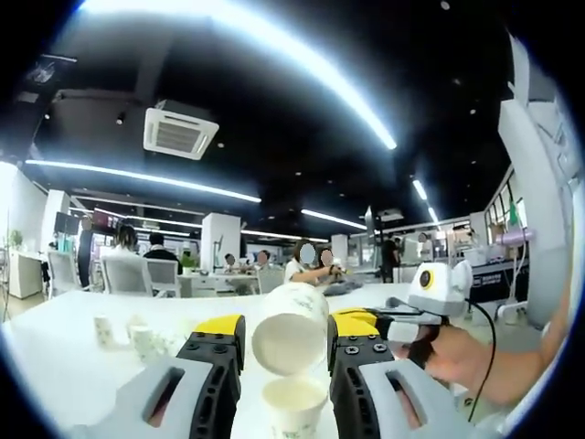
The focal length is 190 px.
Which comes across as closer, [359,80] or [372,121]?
[359,80]

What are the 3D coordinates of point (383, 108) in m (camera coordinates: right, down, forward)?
(1.120, -1.460, 1.812)

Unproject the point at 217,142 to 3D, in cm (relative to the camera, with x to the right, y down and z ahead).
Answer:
(-107.4, -126.4, 247.3)

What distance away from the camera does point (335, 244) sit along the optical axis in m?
5.08

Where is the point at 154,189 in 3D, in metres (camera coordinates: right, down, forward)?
(-3.207, -0.928, 3.686)

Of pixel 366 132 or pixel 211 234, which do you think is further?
pixel 211 234

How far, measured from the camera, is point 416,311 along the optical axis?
0.19 meters

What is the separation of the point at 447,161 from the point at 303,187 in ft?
9.81

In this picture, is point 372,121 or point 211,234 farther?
point 211,234

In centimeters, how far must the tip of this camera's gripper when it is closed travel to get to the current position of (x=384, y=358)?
7.7

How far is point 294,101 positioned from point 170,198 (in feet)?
12.87

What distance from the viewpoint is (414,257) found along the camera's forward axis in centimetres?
444.5

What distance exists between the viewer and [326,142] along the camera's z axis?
8.430ft

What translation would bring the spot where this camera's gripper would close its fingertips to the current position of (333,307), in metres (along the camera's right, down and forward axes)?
(0.213, 0.341, 0.770)

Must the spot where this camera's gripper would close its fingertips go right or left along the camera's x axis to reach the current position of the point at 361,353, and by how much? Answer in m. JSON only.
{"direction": "right", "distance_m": 0.032}

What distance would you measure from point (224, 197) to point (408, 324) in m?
4.62

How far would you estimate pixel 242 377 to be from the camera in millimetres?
285

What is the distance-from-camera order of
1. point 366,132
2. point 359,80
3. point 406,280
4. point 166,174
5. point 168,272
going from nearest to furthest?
point 359,80 < point 168,272 < point 366,132 < point 166,174 < point 406,280

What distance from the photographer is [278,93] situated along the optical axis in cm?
175.4

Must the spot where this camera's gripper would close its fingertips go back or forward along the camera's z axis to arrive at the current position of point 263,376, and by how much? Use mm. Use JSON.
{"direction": "forward", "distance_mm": 173}

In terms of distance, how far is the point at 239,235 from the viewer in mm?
5116

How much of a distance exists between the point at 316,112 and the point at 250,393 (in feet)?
8.19

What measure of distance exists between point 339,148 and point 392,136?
33.07 inches

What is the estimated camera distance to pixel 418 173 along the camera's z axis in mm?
3066

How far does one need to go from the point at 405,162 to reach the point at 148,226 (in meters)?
6.55

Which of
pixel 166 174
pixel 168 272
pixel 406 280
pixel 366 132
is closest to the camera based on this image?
pixel 168 272

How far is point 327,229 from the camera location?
522.5 cm
